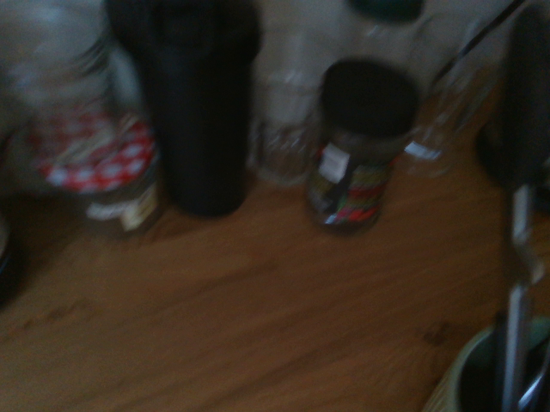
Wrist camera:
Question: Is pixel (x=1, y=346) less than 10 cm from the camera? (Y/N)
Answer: N

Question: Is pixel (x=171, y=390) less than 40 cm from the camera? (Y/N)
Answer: Y

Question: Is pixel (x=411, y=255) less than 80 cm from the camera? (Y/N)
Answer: Y

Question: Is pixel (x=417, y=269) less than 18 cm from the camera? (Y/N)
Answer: N

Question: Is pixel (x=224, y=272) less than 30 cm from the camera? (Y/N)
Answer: N

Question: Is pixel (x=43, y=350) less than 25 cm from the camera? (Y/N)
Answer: N

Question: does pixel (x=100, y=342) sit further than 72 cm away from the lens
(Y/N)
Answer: N

